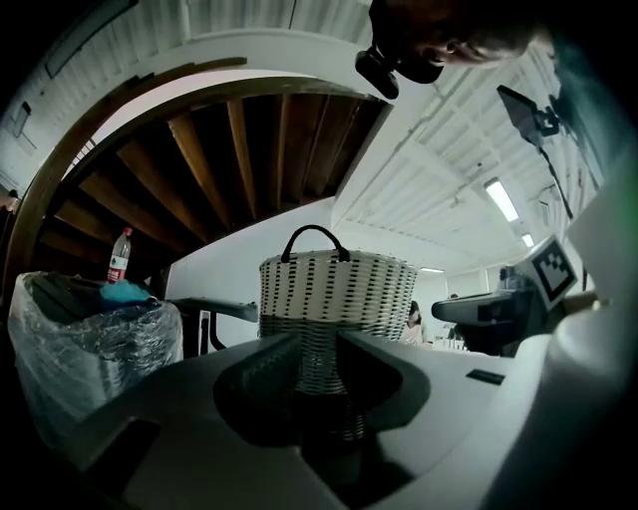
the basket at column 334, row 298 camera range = 259 millimeters
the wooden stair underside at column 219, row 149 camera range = 693 millimeters
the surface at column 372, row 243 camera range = 3169 millimeters
